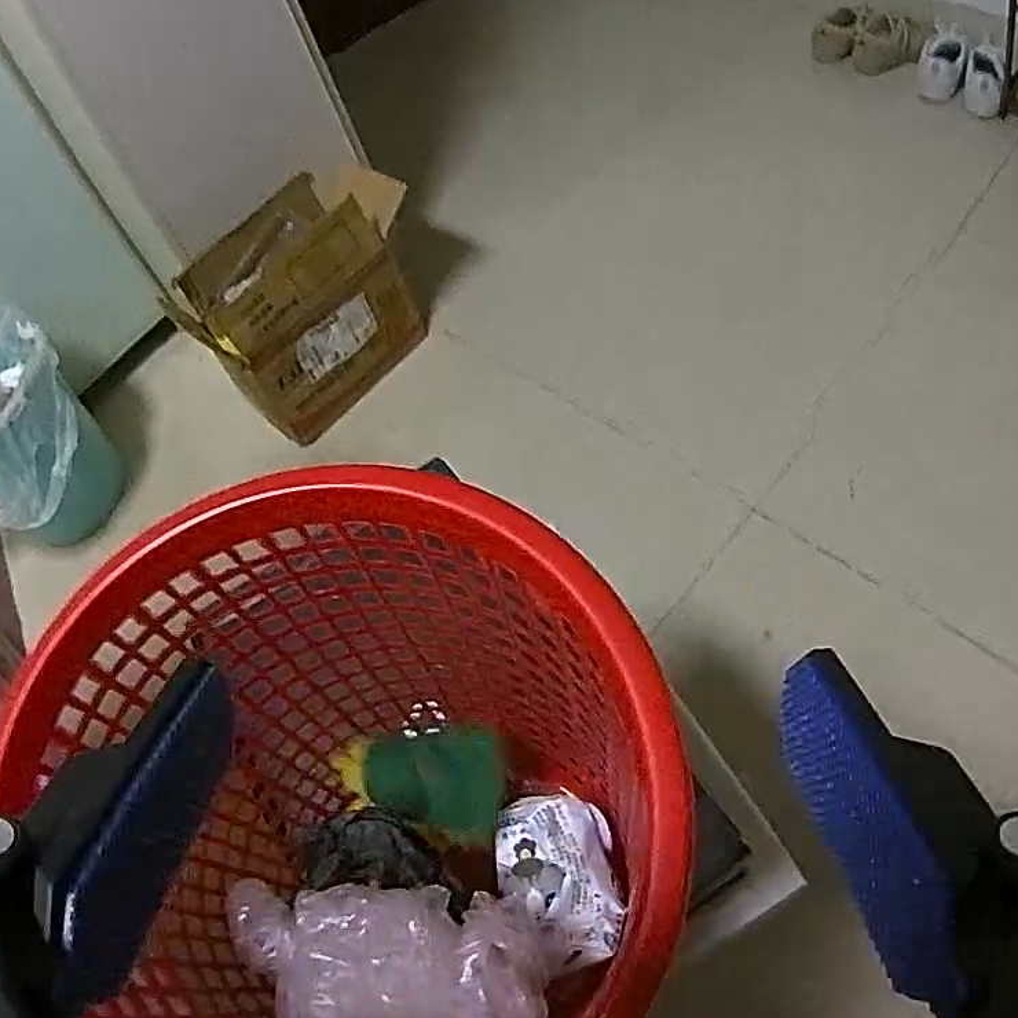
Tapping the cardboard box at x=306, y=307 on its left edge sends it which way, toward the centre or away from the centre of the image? toward the centre
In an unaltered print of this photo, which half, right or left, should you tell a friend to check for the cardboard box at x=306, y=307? left
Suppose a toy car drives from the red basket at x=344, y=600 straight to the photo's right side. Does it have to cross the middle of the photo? yes
